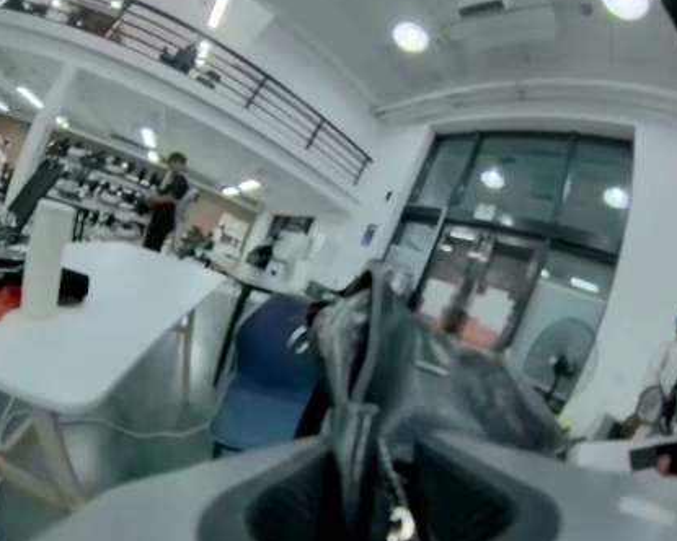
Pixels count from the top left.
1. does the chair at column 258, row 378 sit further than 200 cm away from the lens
No.
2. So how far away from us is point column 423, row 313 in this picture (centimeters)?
354.8 cm.
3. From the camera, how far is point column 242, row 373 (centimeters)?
93.0 cm.
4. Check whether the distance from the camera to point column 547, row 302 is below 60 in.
No.
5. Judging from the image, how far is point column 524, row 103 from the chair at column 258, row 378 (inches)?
197.3 in.
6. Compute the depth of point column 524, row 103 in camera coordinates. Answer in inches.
118.8 in.
